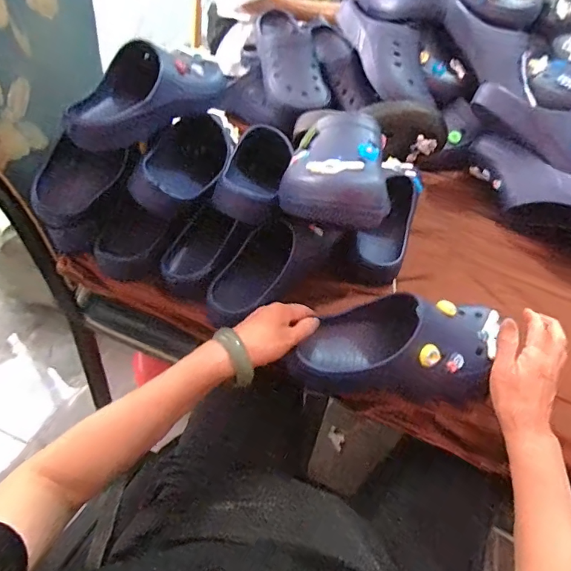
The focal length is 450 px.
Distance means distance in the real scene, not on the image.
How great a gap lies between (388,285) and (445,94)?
0.48m

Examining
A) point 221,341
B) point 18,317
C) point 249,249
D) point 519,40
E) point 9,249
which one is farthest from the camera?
point 18,317

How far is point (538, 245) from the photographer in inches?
30.13

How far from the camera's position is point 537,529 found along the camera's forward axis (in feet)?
1.29

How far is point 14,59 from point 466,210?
2.404 ft

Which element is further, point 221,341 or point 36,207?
point 36,207

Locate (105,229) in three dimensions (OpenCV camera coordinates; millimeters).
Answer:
(-251, -78, 624)

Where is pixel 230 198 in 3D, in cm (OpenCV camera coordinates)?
(-7.7, -12.2, 62.7)

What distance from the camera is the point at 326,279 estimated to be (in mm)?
643

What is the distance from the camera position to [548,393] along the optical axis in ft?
1.51

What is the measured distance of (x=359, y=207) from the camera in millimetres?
463

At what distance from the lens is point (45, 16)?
25.30 inches

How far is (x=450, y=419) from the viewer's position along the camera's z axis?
21.19 inches

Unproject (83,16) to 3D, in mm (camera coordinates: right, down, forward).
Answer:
(-334, -446, 741)

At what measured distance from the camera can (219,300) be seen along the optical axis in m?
0.59

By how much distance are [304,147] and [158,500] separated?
1.534 feet

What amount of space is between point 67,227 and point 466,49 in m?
0.80

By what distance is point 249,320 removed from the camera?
505 millimetres

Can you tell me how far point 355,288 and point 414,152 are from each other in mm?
327

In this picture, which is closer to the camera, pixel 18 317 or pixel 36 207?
pixel 36 207

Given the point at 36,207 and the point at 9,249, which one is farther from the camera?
the point at 9,249

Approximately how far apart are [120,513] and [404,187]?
1.990 feet

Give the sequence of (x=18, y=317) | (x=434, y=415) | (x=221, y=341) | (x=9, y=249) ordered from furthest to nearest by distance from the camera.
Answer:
1. (x=18, y=317)
2. (x=9, y=249)
3. (x=434, y=415)
4. (x=221, y=341)
